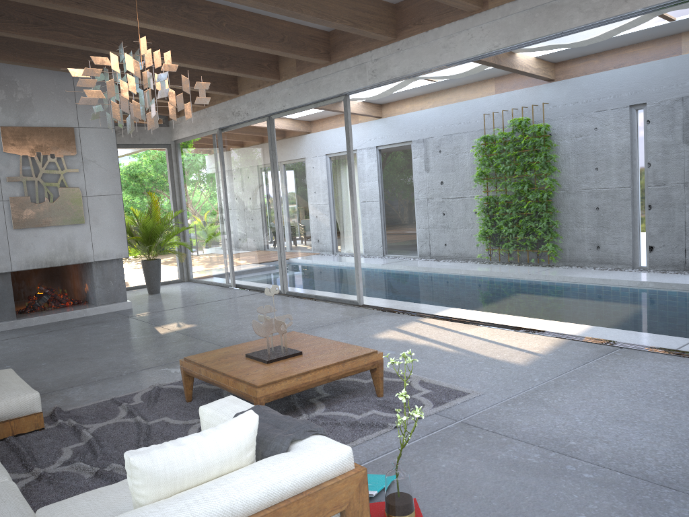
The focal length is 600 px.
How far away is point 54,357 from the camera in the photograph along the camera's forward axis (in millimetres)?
6247

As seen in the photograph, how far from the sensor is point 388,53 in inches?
265

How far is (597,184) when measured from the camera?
31.1 feet

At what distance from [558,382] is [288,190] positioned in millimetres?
5453

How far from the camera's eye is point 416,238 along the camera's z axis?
1272 cm

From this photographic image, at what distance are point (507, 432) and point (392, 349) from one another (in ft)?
6.94

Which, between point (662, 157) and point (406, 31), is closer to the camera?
point (406, 31)

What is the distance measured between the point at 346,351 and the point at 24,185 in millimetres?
5898

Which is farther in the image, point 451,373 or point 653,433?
point 451,373

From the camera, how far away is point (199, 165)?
1083 centimetres

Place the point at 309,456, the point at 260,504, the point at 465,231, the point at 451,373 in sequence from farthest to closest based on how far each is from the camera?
the point at 465,231 > the point at 451,373 > the point at 309,456 > the point at 260,504

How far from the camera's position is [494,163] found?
10.7 metres

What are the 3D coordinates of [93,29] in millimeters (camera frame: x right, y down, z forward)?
(-2867, -2606, 6807)

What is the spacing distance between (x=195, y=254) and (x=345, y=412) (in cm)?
800

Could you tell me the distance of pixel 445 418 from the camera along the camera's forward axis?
383 centimetres

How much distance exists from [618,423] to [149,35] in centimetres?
655

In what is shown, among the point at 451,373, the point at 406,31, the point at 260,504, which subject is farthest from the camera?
the point at 406,31

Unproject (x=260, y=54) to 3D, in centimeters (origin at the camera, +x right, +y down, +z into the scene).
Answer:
(-115, -281, 821)

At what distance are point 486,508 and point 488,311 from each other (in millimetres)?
4699

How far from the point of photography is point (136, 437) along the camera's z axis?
12.6ft

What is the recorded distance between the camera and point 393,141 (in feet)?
42.2

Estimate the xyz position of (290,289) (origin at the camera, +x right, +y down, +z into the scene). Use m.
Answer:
(-0.83, 0.47, 9.17)
